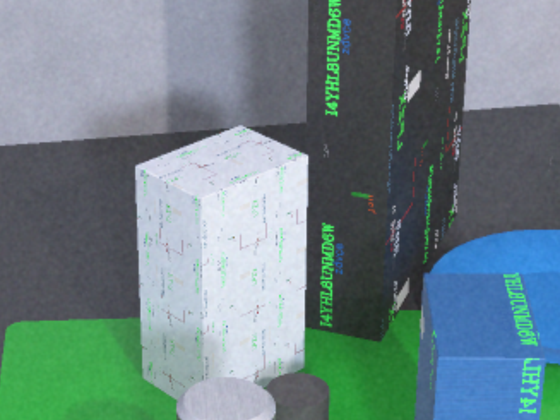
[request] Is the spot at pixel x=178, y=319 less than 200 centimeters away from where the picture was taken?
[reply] yes
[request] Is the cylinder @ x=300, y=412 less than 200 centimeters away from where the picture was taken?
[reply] yes
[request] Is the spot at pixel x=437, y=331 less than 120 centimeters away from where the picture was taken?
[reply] yes
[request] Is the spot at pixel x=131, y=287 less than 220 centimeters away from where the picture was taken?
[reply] yes
